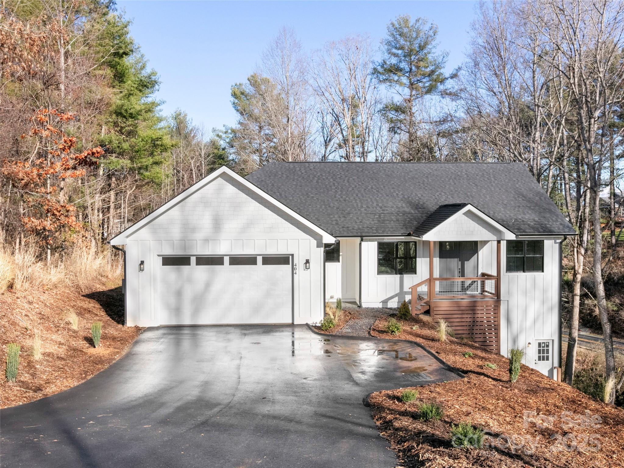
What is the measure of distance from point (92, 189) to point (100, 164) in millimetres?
1403

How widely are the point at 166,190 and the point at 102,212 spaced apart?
12.0 metres

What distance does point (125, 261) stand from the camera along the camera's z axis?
49.3 feet

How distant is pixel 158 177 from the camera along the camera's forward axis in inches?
1220

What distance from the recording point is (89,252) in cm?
2202

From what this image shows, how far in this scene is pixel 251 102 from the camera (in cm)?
4338

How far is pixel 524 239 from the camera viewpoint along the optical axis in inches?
707

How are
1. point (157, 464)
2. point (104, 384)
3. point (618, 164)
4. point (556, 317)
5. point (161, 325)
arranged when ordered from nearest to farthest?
point (157, 464), point (104, 384), point (161, 325), point (556, 317), point (618, 164)

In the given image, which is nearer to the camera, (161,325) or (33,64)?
(161,325)

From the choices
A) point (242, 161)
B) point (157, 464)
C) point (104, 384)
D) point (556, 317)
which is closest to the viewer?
point (157, 464)

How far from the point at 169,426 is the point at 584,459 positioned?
5.45 meters

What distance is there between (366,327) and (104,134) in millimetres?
19394

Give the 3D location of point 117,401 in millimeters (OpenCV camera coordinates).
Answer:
(-3242, 2795, 8703)

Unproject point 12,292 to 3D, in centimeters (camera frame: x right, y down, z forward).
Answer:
(-785, 154, 1370)

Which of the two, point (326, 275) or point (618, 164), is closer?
point (326, 275)

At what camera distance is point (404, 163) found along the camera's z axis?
74.1 feet

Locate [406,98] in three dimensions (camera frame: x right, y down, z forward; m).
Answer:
(6.96, -9.98, 38.56)

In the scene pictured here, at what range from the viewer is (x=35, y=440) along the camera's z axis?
688 centimetres

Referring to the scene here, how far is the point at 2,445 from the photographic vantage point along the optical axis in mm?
6695

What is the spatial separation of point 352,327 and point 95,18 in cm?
2327

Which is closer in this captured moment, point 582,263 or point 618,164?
point 582,263

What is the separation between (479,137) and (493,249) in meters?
15.2

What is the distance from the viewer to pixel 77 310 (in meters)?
15.3
